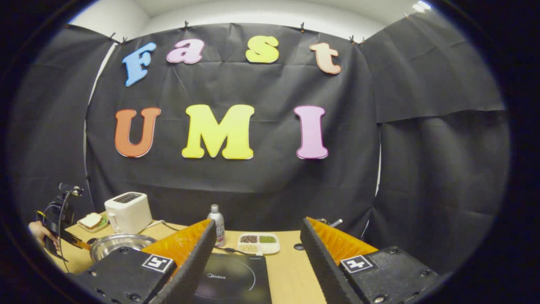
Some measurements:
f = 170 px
In camera coordinates, the spot at x=237, y=245 has a depth of 56.0 cm.
The straight-line distance between the spot at x=382, y=109 and the spot at x=175, y=84 is 119.6 cm.
Measured from the camera, the spot at x=382, y=109 is 81.1 cm away.
The photo places the spot at x=219, y=184 at a depth of 81.0 cm.
In the real scene, the spot at x=237, y=245 and the spot at x=120, y=190 are separated by 74.2 cm, point to point.
In this image, the depth of the spot at x=175, y=84 is roughly 76.6 cm.
The distance of the spot at x=152, y=72 from the spot at x=259, y=115 is about 72.7 cm.
